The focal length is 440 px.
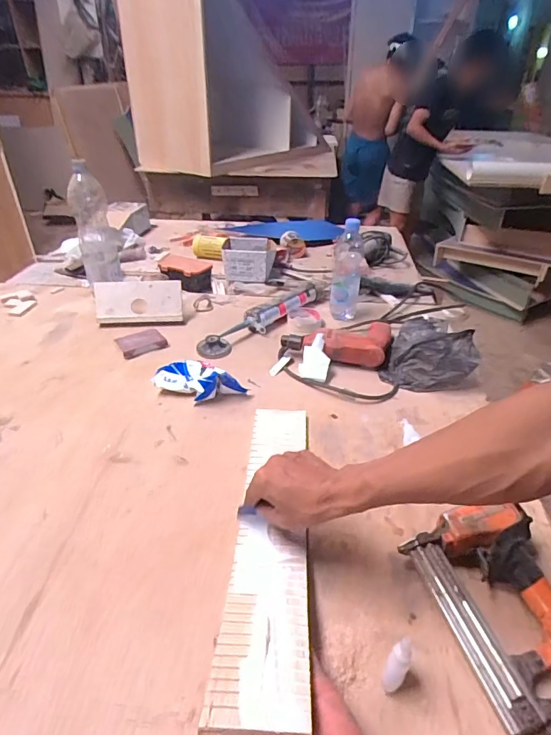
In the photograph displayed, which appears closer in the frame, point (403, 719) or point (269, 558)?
point (403, 719)

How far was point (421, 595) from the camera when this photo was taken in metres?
0.534

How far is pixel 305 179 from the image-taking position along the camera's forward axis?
97.44 inches

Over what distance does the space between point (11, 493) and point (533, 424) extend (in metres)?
0.659

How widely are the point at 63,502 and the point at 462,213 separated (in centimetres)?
263.8

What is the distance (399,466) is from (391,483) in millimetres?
19

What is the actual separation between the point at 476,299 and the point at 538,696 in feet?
8.340

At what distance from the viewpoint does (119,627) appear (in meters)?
0.490

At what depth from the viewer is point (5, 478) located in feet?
2.127

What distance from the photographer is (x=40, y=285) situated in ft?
3.852

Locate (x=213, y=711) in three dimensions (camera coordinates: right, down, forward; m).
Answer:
(-0.050, 0.278, 0.357)

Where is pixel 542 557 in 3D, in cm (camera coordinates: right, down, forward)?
(34.9, 24.8, 57.7)

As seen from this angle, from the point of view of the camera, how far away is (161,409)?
0.785 m

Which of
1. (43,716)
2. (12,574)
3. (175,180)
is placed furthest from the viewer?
(175,180)

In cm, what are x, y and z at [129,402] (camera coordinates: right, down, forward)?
(-26.5, 6.3, 79.9)

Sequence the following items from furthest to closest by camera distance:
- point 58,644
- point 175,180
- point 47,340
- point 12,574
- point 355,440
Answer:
point 175,180 > point 47,340 > point 355,440 > point 12,574 > point 58,644

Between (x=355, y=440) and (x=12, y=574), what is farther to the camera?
(x=355, y=440)

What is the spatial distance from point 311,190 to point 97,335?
198.9 centimetres

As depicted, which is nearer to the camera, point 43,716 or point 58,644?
point 43,716

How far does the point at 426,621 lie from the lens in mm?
507

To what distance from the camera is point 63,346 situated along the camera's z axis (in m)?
0.943

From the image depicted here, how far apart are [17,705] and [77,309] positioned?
832 millimetres

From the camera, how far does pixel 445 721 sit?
0.433 meters
